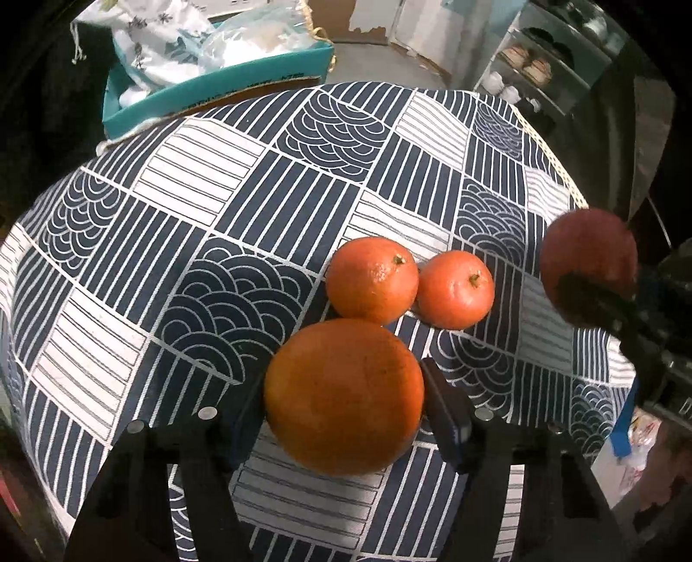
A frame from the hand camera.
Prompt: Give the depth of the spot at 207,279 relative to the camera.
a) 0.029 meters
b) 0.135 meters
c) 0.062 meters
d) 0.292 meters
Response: b)

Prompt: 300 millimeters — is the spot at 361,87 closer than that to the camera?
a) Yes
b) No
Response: a)

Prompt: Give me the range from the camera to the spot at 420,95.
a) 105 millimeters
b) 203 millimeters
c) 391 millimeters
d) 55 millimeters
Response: b)

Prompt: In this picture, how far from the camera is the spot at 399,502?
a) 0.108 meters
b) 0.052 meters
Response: a)

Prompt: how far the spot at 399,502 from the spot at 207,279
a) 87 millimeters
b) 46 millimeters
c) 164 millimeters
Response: c)

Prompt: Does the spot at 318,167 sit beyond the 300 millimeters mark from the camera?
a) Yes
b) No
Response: b)

